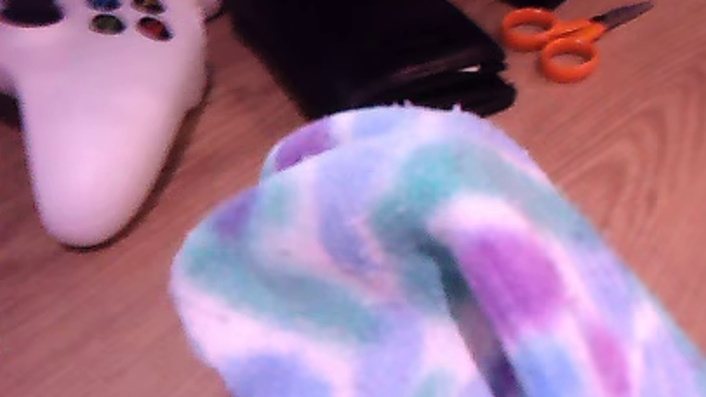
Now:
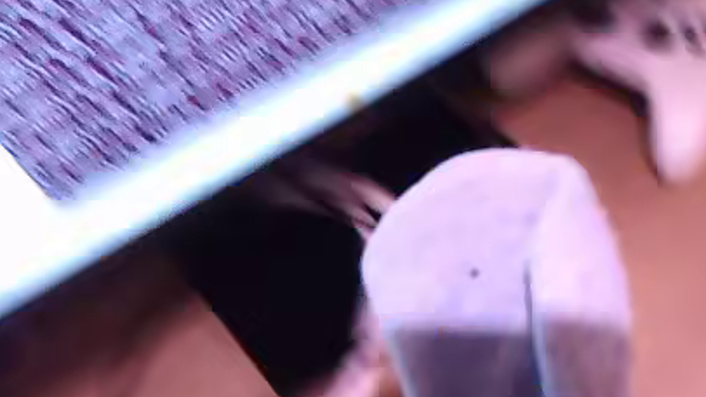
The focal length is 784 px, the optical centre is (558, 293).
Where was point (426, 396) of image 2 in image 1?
moved
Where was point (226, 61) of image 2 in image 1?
out of view
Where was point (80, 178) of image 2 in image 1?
out of view
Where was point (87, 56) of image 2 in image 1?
out of view
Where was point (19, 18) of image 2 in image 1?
out of view
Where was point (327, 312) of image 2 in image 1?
out of view
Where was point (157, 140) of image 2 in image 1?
out of view
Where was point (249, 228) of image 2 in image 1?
out of view
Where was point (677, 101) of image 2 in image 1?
[58, 97]
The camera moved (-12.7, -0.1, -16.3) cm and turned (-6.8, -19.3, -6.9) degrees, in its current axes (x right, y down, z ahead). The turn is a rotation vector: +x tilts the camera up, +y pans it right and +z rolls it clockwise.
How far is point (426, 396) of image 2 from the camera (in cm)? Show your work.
Match in image 1: it moved, so can't triangulate
Depth ≈ 12.1 cm
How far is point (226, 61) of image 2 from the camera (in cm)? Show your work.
Match in image 1: out of view, so can't triangulate
Depth ≈ 29.5 cm
